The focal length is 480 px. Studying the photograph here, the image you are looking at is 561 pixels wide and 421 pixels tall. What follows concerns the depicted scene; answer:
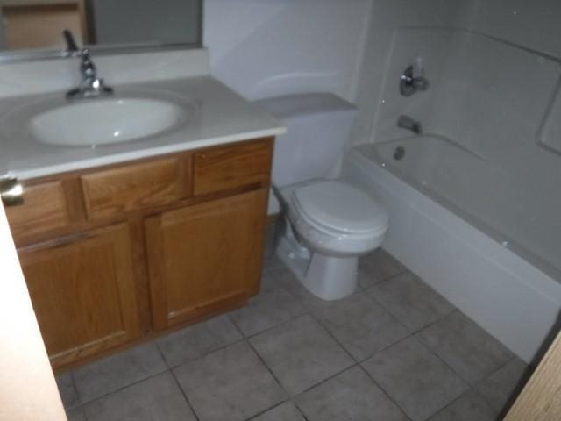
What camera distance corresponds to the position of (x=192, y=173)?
1.39 meters

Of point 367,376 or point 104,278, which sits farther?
point 367,376

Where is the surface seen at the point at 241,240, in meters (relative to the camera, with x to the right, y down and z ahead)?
(-0.13, 0.10, 1.65)

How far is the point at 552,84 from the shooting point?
6.89 ft

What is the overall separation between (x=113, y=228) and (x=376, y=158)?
1.34 meters

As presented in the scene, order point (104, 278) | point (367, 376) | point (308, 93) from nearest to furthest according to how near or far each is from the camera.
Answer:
point (104, 278)
point (367, 376)
point (308, 93)

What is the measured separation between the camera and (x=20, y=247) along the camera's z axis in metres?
1.22

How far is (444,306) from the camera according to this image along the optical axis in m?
2.04

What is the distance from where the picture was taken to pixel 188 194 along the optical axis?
1.42 metres

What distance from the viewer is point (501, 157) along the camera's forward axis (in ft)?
7.87

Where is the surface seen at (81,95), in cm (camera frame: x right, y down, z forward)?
(-61, -35, 148)

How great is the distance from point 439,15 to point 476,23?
21 centimetres

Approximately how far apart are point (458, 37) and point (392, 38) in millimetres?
434

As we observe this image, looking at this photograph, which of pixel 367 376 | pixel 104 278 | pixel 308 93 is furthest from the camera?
pixel 308 93

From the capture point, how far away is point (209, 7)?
167cm

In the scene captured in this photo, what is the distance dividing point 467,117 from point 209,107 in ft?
5.09

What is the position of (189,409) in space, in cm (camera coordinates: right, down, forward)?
(-29, 63, 153)

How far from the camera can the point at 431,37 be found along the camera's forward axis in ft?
7.48

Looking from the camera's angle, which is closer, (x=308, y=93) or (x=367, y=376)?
(x=367, y=376)

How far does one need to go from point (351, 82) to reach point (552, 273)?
3.75ft

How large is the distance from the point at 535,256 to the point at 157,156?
137cm

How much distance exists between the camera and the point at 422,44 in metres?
2.28

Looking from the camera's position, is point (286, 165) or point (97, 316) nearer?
point (97, 316)
